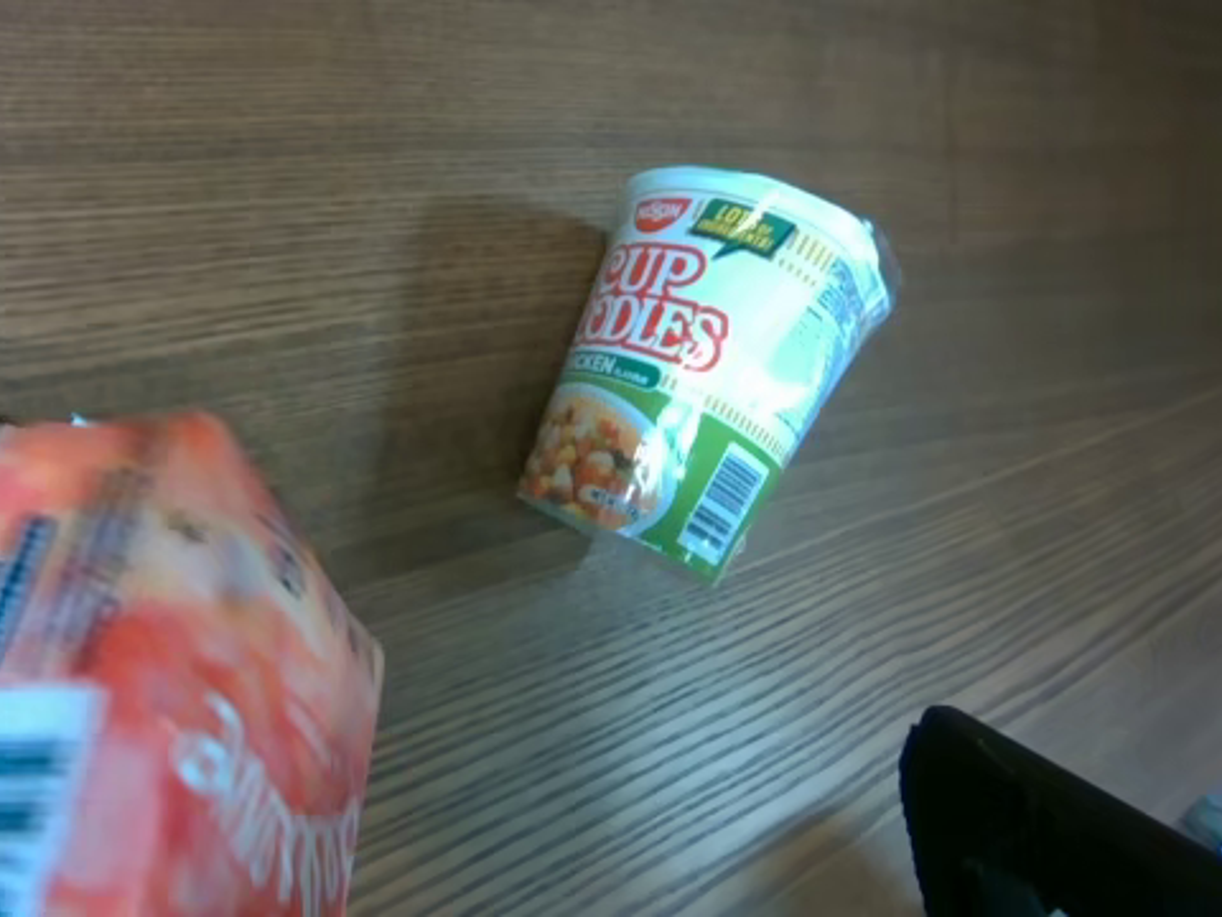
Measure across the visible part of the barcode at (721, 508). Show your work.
Real size ≈ 3.1 cm
Opposite edges: (697, 553), (750, 457)
Size in the image = sqrt((750 - 697)^2 + (553 - 457)^2) = 110 px
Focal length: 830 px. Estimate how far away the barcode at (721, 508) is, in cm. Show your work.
Depth = focal length * real size / size in the image = 830 * 3.1 / 110 = 23.4 cm
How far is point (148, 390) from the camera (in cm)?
22.5
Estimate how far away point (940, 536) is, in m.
0.414
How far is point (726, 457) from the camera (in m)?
0.232
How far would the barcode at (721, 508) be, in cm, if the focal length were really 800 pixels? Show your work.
Depth = focal length * real size / size in the image = 800 * 3.1 / 110 = 22.5 cm
